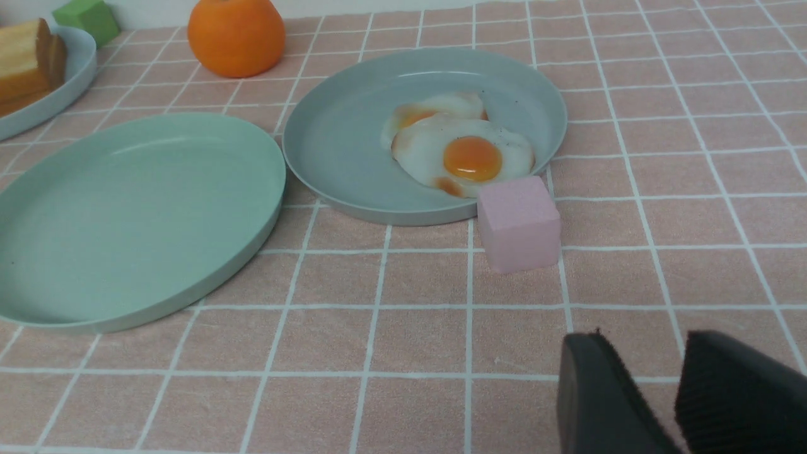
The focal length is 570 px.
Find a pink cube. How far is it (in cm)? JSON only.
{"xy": [519, 216], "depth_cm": 28.1}
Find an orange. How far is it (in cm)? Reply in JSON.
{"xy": [236, 29], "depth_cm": 44.2}
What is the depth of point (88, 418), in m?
0.265
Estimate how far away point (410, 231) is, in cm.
33.0
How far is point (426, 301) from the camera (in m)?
0.292
